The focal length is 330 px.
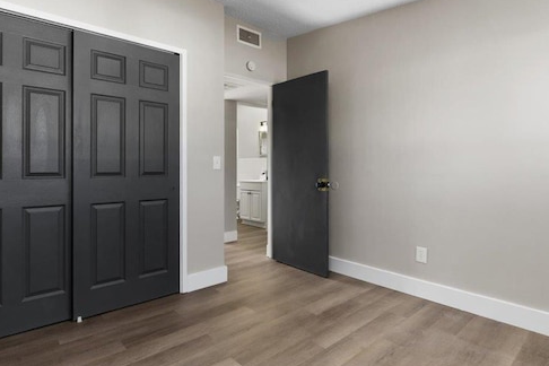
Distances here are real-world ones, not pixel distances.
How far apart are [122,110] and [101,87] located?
0.72 ft

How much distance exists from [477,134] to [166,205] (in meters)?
2.59

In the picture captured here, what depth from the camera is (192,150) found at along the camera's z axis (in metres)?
2.88

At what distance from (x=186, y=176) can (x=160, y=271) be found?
838 millimetres

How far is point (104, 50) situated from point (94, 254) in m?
1.52

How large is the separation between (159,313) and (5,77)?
1927 mm

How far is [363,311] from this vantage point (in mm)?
2714

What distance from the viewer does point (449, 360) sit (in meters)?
2.06

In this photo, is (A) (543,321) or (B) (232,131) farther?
(B) (232,131)

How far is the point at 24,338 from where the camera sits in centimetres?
197

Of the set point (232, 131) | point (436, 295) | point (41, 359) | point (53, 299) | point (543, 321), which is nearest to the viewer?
point (41, 359)

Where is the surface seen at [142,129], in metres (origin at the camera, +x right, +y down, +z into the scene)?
(-1.07, -0.43, 2.56)

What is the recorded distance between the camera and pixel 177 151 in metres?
2.79

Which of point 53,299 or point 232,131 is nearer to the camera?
point 53,299

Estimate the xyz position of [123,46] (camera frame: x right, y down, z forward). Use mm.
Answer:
(-1172, -1054, 2423)

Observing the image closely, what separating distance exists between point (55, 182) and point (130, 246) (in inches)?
28.9

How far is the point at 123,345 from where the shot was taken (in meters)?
1.99

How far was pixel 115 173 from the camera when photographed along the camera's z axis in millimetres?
2422

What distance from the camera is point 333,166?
3.73 metres

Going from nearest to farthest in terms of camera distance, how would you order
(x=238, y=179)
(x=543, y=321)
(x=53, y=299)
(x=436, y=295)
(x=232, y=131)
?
1. (x=53, y=299)
2. (x=543, y=321)
3. (x=436, y=295)
4. (x=232, y=131)
5. (x=238, y=179)

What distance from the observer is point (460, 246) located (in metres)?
2.91

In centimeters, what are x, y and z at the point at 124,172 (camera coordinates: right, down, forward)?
(-118, -8, 247)

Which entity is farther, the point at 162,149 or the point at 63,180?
the point at 162,149
